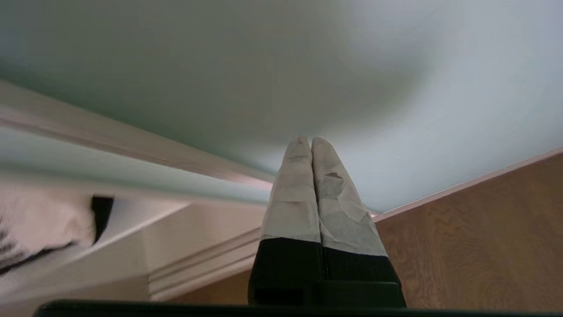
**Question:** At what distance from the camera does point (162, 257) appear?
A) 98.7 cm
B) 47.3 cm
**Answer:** A) 98.7 cm

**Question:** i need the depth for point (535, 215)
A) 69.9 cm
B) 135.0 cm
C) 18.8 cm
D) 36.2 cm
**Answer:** A) 69.9 cm

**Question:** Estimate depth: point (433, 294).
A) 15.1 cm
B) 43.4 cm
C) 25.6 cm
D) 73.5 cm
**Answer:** D) 73.5 cm

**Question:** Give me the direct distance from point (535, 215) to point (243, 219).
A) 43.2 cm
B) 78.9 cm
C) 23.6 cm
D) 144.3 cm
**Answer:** B) 78.9 cm

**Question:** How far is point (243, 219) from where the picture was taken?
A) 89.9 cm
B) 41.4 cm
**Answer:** A) 89.9 cm

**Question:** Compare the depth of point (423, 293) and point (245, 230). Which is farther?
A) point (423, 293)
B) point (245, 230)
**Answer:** B) point (245, 230)

